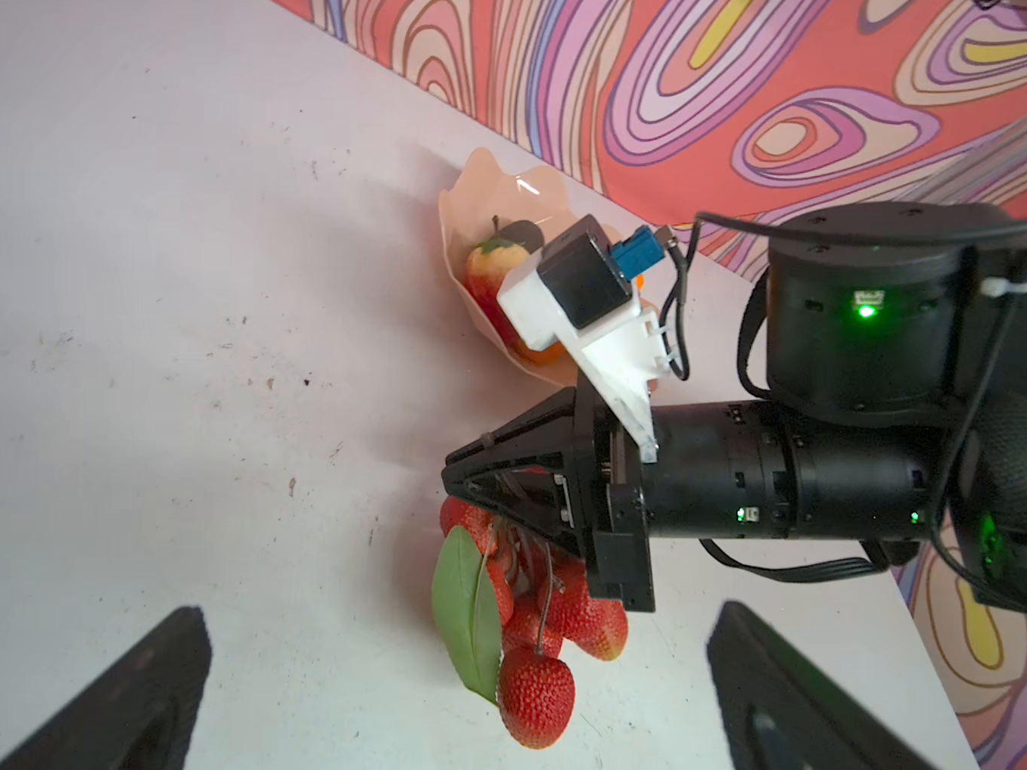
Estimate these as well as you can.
Tell me the width of the red-yellow tapered fruit at (x=534, y=687) in the real world. No need to be exact. -> Just about 0.04 meters.
the depth at the red-yellow tapered fruit at (x=534, y=687)? No need to be exact. -> Depth: 0.25 meters.
